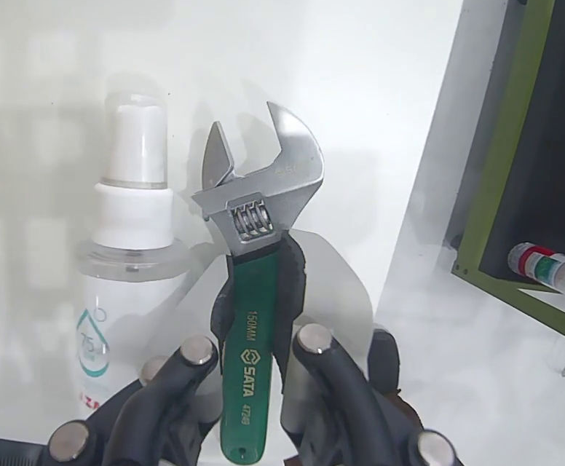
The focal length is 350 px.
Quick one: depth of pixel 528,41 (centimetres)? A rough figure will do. 61 cm
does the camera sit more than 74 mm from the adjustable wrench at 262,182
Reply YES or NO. YES
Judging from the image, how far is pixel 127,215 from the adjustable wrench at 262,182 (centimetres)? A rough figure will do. 5 cm
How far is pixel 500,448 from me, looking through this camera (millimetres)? 962 mm
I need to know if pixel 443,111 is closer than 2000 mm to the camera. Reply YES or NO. YES
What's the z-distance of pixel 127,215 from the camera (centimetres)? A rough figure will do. 13 cm
